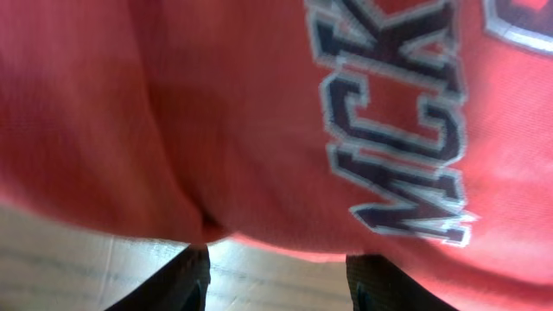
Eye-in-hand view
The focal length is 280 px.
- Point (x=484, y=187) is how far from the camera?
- ~9.3 cm
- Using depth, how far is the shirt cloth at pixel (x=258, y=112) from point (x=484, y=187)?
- ~7.9 cm
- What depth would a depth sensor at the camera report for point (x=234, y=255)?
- ~10.9 cm
